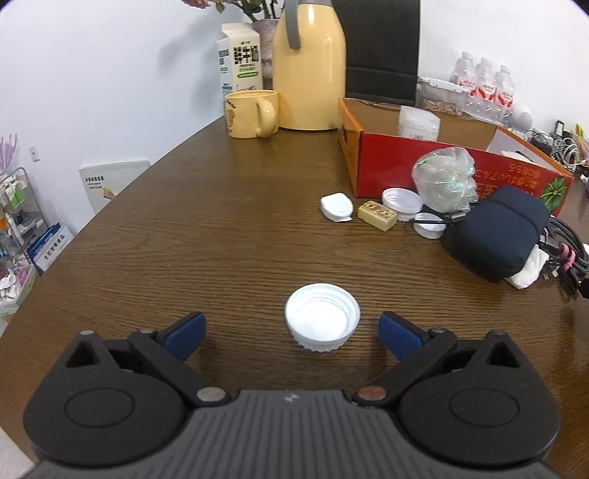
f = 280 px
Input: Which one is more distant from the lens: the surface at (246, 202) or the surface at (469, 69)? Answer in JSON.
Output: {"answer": "surface at (469, 69)"}
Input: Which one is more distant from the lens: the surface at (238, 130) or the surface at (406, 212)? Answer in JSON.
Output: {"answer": "surface at (238, 130)"}
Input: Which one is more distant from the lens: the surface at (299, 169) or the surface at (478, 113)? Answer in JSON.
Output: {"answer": "surface at (478, 113)"}
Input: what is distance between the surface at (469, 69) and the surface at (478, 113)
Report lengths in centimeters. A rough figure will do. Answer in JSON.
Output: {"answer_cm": 12}
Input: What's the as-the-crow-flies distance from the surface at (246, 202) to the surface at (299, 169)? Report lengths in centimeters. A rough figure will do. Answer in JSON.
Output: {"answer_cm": 10}
